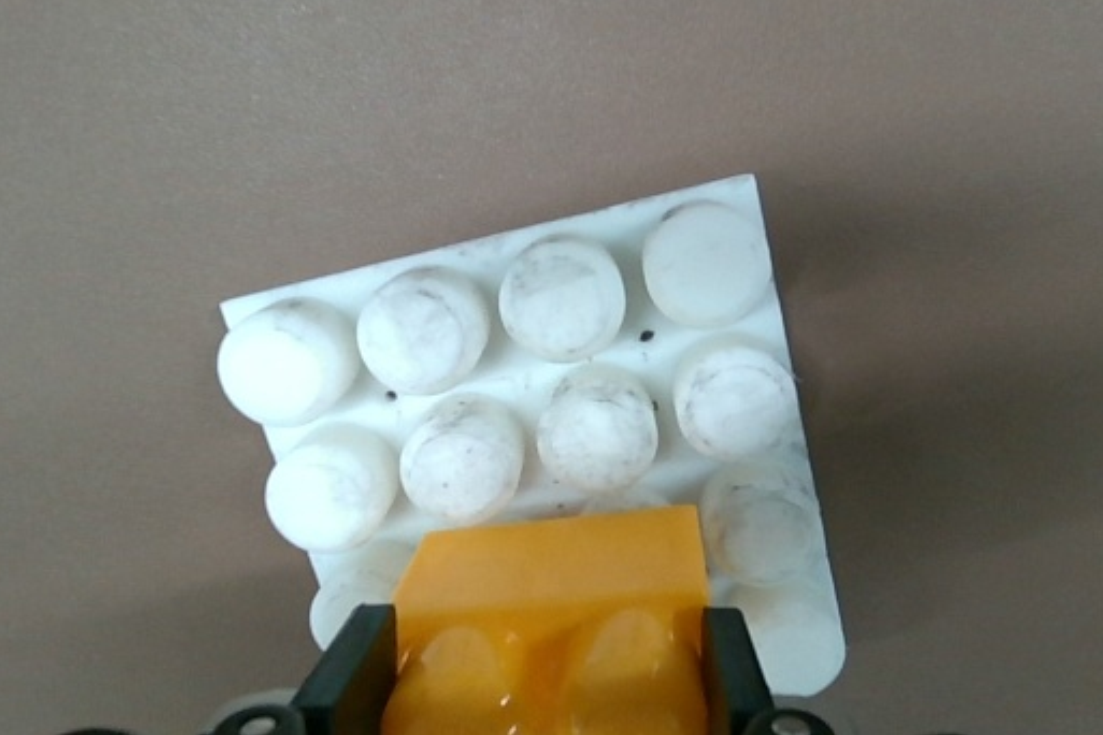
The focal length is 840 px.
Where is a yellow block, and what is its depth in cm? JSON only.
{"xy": [542, 630], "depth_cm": 14.7}
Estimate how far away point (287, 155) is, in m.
0.190
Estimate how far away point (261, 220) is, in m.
0.193
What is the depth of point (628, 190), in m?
0.191
